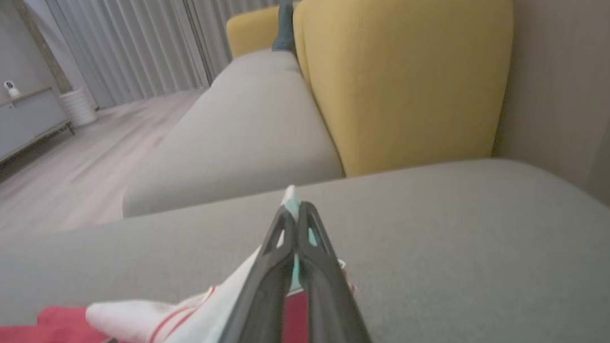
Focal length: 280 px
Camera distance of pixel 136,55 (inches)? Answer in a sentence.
The camera is separated from pixel 136,55 by 135.7 in.
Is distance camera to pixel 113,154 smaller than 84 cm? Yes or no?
No
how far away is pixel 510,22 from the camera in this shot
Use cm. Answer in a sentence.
Pixel 510,22 sits 48.4 cm from the camera.
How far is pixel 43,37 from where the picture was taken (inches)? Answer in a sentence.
Relative to the camera, pixel 43,37 sits at a depth of 105.5 in.
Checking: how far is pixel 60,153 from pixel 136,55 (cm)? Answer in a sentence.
Between pixel 60,153 and pixel 136,55, the distance is 175.7 cm.
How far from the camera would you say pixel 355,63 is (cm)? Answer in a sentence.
The z-distance from the camera to pixel 355,63 is 51.3 cm.
